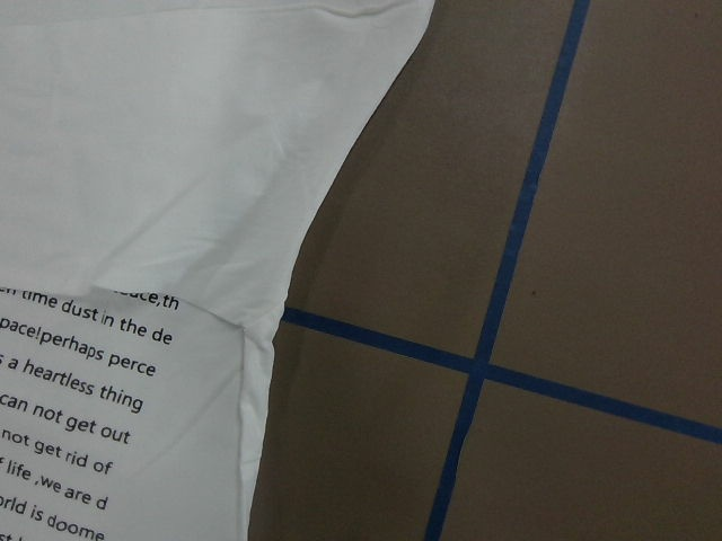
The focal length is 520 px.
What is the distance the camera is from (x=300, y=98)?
34.4cm

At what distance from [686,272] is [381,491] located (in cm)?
24.3

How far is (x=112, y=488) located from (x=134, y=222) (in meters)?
0.17

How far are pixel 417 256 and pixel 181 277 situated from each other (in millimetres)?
155

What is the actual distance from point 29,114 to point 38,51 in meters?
0.04

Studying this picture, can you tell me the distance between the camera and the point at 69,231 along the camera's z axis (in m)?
0.34

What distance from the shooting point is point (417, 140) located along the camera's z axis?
1.130ft

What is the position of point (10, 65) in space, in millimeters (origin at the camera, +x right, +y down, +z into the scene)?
(-238, -138, 351)

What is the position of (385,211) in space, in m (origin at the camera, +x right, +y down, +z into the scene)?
(0.015, -0.038, 0.343)

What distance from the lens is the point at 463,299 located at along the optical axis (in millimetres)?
340

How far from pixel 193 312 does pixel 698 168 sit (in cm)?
34.4

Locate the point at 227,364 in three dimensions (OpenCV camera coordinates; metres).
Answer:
(-0.088, 0.062, 0.338)

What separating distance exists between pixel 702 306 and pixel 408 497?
227mm

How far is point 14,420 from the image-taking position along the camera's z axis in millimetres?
336

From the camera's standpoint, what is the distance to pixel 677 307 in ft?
1.11

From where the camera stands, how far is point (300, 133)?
34.2 cm

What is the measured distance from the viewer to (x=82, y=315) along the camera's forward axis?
34.1 centimetres

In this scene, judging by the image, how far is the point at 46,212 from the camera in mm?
344
